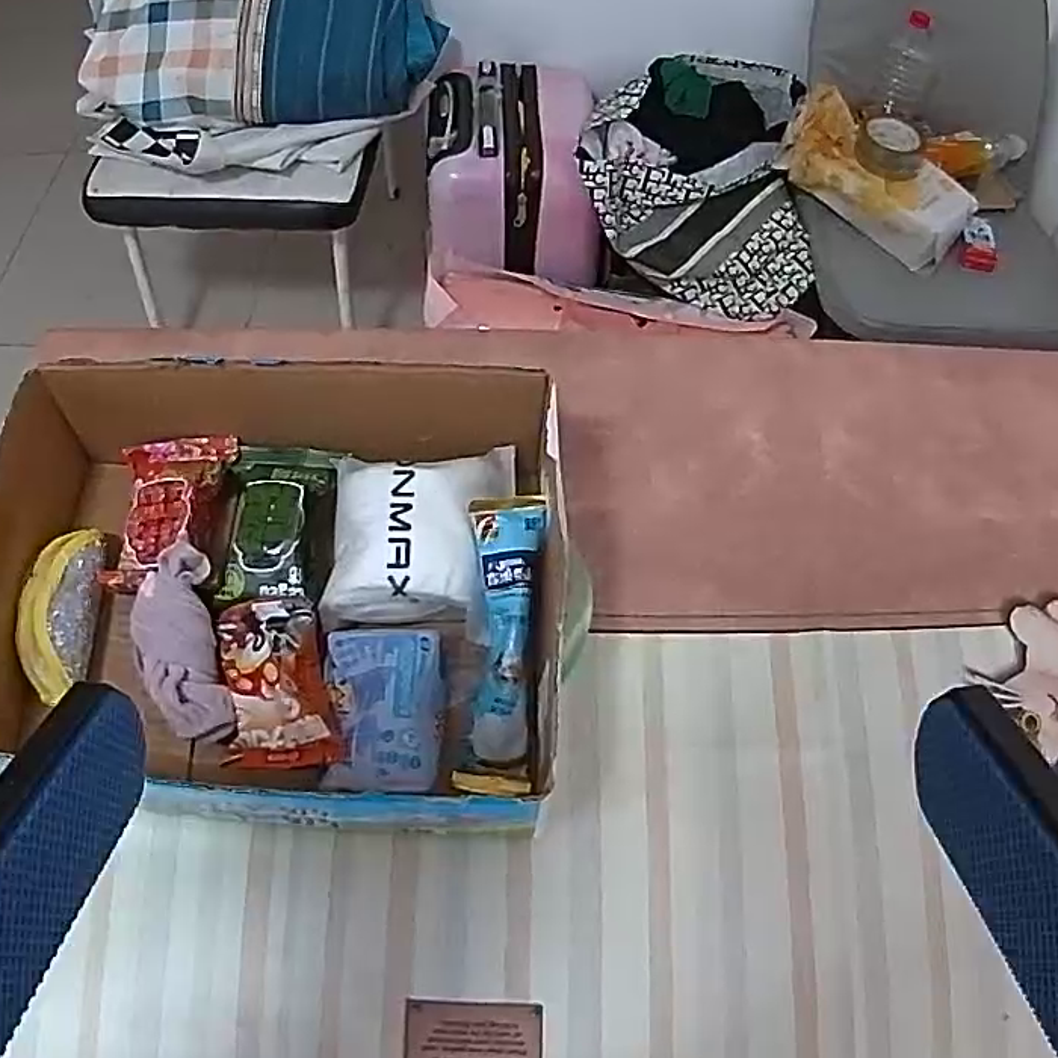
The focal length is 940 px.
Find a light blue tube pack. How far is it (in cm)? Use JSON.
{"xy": [513, 528], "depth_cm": 52.5}
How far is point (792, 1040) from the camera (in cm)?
42.0
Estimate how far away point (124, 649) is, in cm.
53.5
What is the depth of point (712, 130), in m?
1.296
